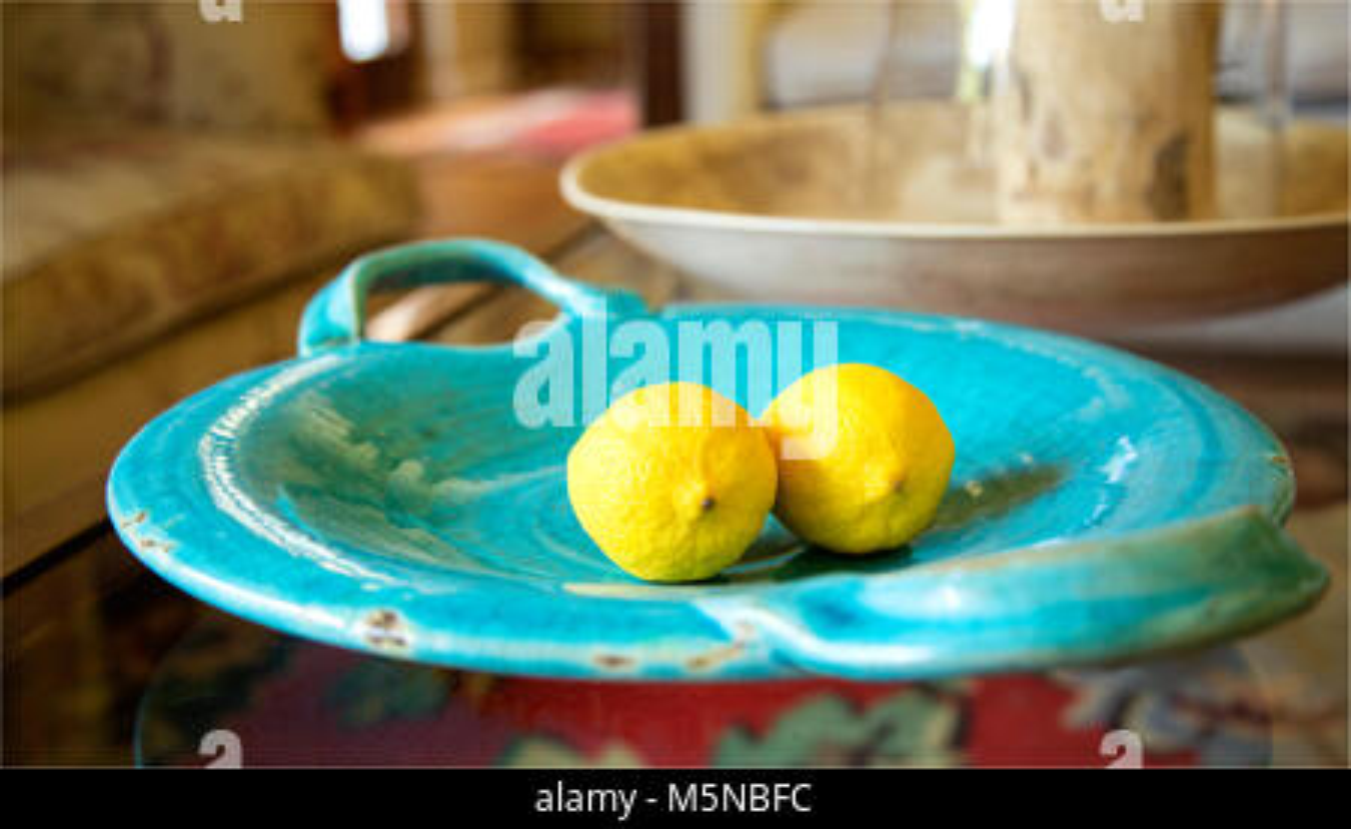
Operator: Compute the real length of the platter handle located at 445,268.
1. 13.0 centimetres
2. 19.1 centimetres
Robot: 1
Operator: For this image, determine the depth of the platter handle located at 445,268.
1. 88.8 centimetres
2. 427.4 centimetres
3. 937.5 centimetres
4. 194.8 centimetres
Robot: 1
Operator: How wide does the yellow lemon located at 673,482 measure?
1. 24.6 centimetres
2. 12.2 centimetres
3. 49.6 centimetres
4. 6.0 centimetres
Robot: 4
